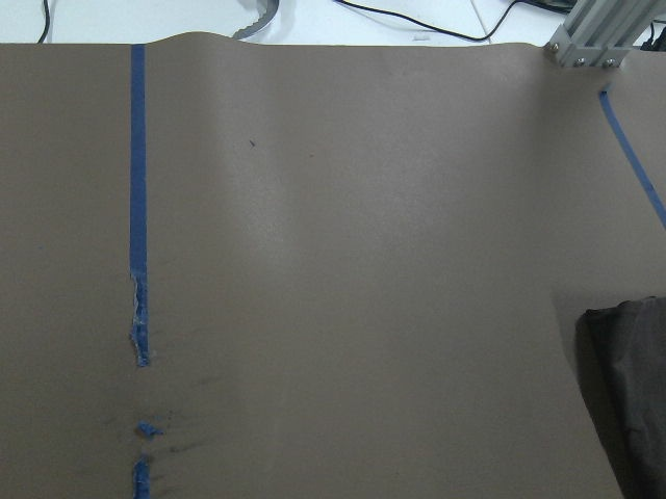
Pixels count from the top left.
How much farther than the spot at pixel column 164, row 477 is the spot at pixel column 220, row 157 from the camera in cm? 9.5 cm
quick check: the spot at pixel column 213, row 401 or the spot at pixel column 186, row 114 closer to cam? The spot at pixel column 213, row 401
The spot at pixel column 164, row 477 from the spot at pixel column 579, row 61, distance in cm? 46.3 cm
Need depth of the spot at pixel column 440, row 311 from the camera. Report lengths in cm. 31.6 cm
